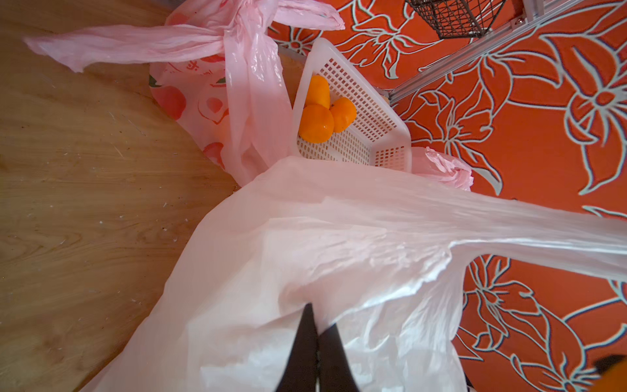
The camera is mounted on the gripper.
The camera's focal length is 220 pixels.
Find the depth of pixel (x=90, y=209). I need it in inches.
9.9 inches
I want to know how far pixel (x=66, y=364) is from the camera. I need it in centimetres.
22.1 centimetres
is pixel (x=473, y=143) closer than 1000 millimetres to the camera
Yep
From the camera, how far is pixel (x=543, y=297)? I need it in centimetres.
57.9 centimetres
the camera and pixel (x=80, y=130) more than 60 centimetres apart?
Nope
